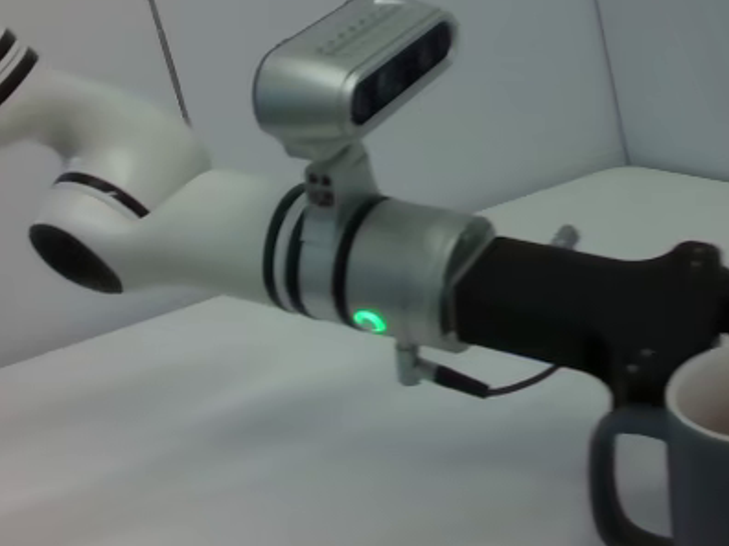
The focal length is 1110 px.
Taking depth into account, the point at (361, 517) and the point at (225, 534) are 6.5 cm apart.
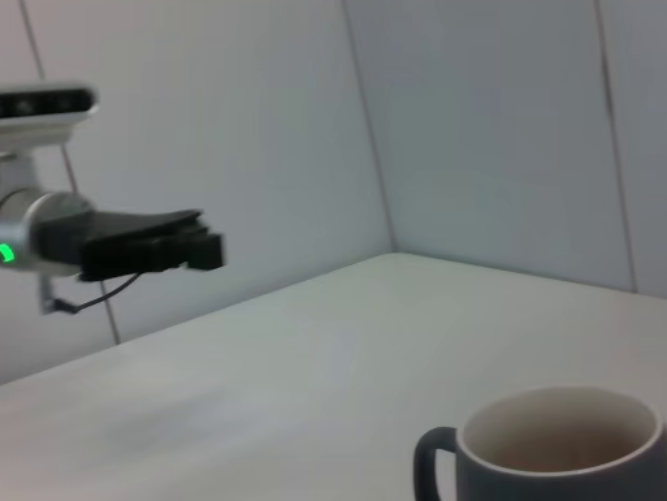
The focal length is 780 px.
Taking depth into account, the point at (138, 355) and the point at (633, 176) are 51.6 cm apart.
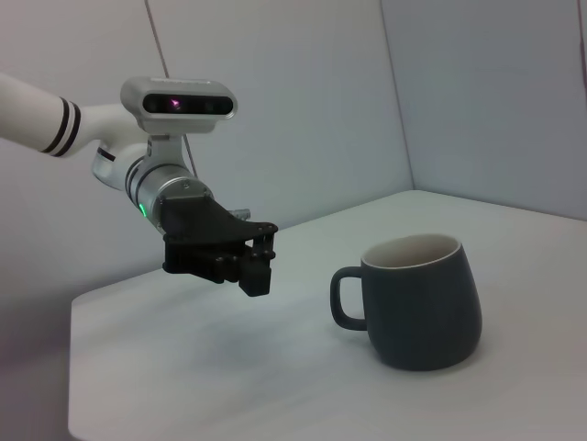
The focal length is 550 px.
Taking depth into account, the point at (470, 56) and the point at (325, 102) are 25.5 cm apart.
